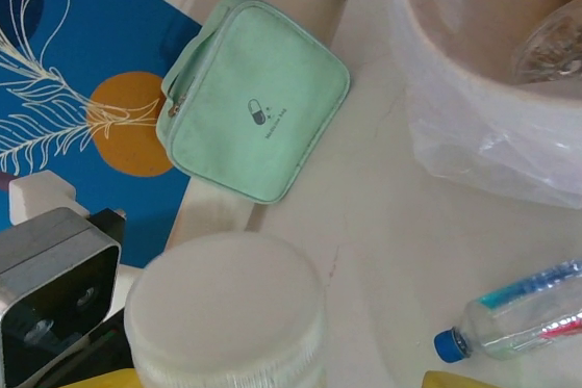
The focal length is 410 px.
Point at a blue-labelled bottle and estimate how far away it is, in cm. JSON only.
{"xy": [565, 301], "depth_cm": 32.6}
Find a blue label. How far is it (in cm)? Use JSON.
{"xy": [545, 280], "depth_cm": 34.7}
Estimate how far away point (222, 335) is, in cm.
6.8
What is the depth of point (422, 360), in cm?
44.7
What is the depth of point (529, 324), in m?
0.336
